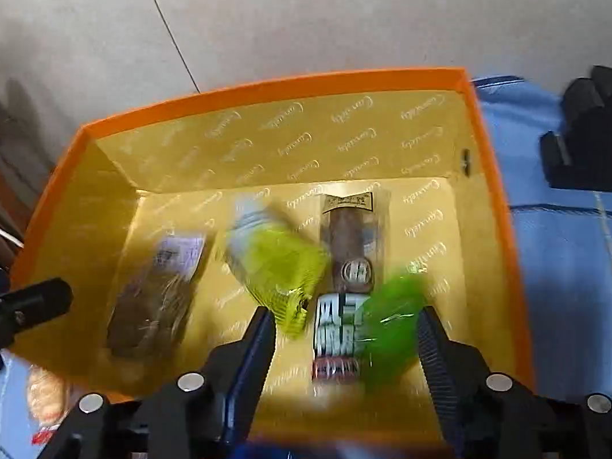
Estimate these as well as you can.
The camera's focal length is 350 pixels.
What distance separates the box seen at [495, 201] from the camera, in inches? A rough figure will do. 7
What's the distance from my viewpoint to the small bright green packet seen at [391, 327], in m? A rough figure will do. 0.22
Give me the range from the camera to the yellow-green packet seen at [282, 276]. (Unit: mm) 247
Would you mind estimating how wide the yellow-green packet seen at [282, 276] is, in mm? 62
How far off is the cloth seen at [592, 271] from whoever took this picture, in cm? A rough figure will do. 23
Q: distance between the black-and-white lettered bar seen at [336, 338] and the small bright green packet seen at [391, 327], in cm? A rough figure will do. 4
